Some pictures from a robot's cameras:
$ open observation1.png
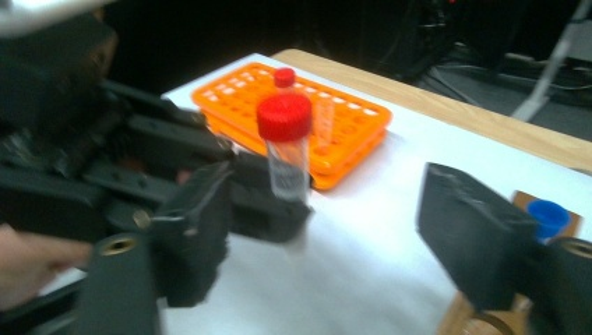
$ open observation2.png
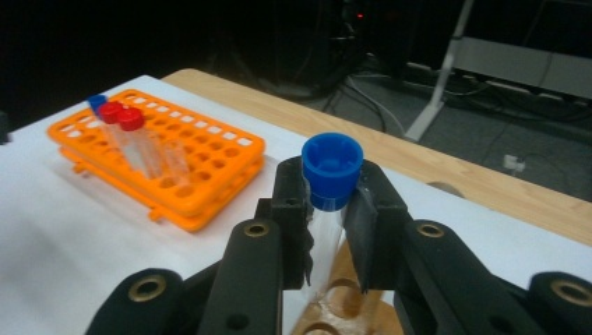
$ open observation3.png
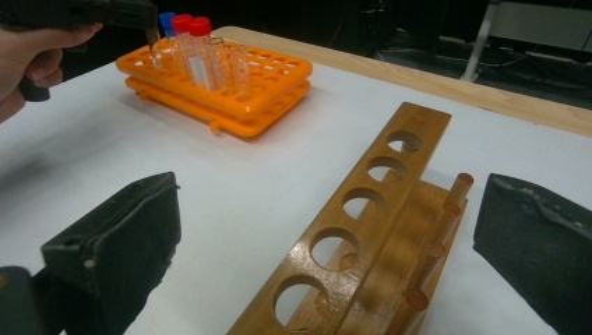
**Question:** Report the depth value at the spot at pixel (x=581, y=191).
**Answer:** ~26.1 cm

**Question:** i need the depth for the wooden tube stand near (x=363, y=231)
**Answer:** ~14.5 cm

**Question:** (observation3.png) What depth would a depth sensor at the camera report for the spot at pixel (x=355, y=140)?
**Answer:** ~32.9 cm

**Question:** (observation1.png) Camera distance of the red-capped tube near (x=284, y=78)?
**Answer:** ~27.3 cm

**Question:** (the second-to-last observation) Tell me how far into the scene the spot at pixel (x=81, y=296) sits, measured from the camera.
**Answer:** ~25.6 cm

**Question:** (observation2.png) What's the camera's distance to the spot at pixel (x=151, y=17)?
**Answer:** ~125.2 cm

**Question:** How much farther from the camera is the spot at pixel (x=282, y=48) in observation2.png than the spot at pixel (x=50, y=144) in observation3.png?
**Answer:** 116.4 cm

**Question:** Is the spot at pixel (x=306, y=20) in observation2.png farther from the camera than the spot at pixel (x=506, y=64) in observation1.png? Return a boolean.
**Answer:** false

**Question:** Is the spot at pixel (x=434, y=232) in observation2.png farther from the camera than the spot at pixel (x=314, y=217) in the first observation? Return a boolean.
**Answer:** false

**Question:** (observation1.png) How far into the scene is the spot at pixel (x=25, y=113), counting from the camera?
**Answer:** ~10.0 cm

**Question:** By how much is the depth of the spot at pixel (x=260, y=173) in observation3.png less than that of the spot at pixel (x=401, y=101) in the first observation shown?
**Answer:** 18.2 cm

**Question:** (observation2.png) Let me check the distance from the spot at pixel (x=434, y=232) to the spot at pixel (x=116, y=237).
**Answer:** ~31.6 cm

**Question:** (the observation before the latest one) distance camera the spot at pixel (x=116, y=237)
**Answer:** ~30.0 cm

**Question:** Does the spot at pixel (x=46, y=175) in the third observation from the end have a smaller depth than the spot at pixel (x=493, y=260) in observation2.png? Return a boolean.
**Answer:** true

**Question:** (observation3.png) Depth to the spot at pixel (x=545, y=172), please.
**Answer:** ~27.9 cm

